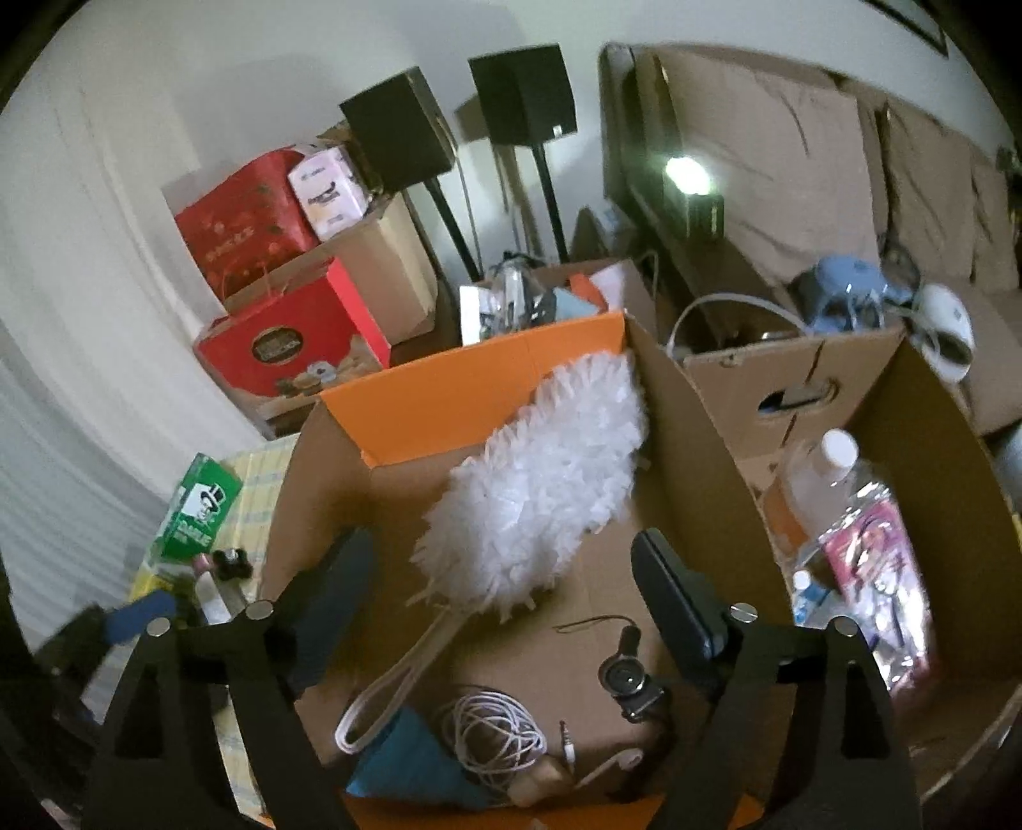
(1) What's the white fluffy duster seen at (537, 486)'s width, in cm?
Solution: approximately 8.2 cm
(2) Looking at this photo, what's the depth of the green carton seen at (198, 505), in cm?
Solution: approximately 32.2 cm
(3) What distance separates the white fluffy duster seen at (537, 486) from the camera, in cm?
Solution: approximately 20.9 cm
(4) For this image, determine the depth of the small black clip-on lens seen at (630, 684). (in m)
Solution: approximately 0.177 m
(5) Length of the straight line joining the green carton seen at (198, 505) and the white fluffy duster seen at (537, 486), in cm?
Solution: approximately 36.4 cm
